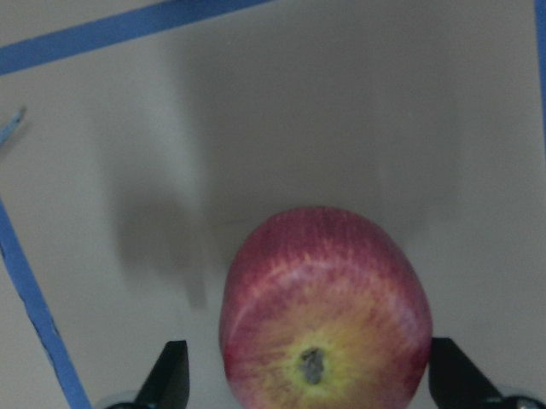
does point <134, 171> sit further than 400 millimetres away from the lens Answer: Nope.
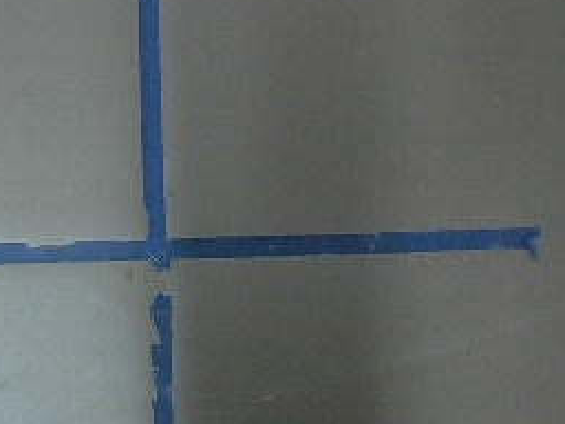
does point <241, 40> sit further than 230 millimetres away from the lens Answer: Yep.
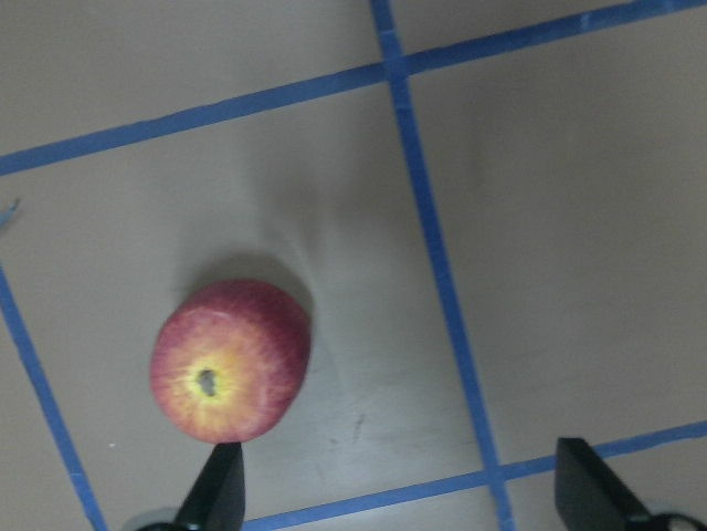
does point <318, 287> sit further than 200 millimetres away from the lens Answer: Yep.
